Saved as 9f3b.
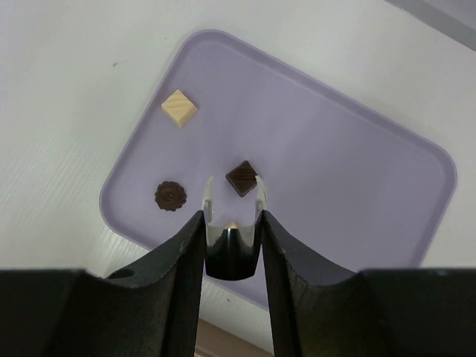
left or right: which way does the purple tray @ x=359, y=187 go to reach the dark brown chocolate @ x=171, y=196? left
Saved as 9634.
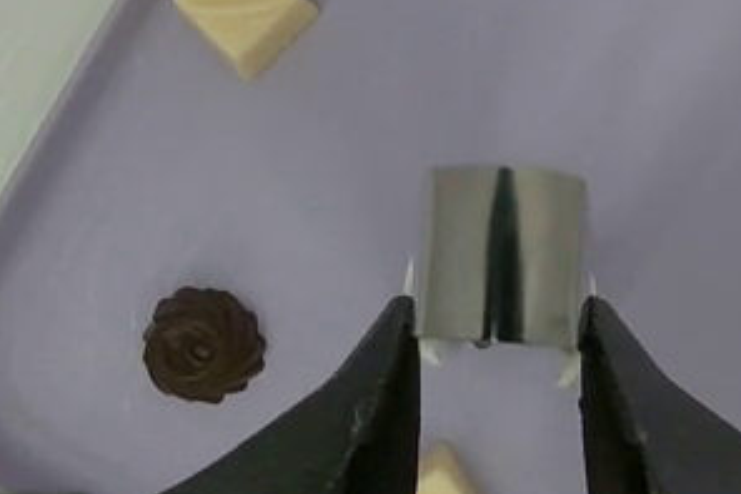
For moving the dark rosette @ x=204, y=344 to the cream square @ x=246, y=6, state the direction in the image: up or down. up
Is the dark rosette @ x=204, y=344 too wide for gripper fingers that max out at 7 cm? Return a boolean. False
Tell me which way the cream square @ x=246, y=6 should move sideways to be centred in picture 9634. right
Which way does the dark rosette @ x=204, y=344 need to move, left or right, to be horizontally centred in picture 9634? right
